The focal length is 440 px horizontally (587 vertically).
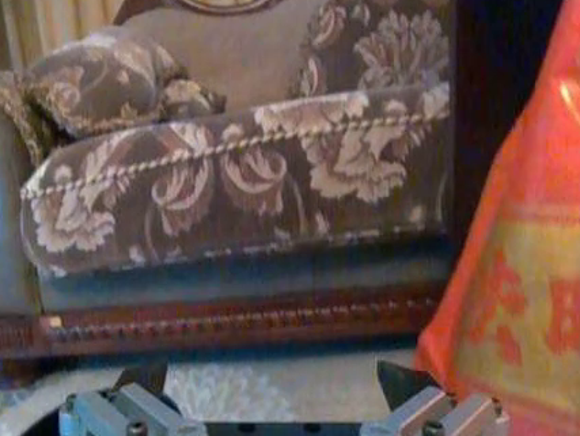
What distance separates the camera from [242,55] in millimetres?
1731

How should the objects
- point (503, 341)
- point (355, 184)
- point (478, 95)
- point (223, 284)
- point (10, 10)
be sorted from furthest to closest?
point (10, 10) > point (223, 284) > point (355, 184) > point (478, 95) > point (503, 341)

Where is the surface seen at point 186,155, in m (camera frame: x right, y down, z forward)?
(-0.217, -0.098, 0.907)

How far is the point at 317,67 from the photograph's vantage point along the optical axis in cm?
148.9

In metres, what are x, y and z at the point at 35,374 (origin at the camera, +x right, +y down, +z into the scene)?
(-0.692, 0.320, 1.130)

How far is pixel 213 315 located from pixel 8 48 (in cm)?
222.0

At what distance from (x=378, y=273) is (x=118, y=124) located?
0.67 metres

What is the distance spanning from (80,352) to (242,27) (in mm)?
1138

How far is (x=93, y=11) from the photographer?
2.40m

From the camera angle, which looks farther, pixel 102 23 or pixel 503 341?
pixel 102 23

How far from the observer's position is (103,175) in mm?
915

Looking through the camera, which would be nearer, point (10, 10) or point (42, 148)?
point (42, 148)

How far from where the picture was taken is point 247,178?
898 millimetres

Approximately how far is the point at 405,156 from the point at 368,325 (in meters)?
0.32

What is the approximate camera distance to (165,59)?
160.1cm

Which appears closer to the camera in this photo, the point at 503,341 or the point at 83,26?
the point at 503,341

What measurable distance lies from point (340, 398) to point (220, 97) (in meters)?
1.02

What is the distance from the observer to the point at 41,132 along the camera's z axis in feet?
3.40

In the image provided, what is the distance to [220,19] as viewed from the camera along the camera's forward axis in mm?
1779

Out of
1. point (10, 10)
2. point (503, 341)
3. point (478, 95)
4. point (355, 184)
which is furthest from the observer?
point (10, 10)

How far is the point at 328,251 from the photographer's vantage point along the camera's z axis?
1.00 meters

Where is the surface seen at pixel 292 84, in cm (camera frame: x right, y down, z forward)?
(0.6, -35.2, 156.8)

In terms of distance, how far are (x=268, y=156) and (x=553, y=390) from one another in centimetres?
72.5
